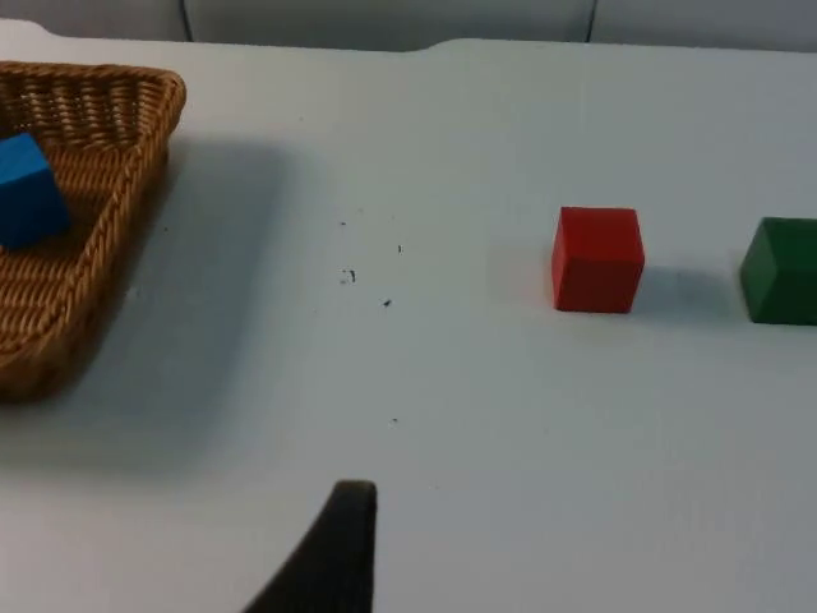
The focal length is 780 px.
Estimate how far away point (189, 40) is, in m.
0.84
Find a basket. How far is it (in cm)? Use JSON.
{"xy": [121, 224], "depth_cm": 50.3}
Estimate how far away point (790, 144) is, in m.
0.65
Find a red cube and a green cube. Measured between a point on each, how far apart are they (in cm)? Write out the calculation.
Red cube: pixel (598, 261), depth: about 48.7 cm
Green cube: pixel (781, 268), depth: about 47.2 cm
Difference in the image plane: about 10.6 cm
Depth difference = 48.7 - 47.2 = 1.5 cm
Straight-line distance = sqrt(difference in the image plane^2 + depth difference^2) = sqrt(10.6^2 + 1.5^2) = 10.7 cm
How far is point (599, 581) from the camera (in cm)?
40.2
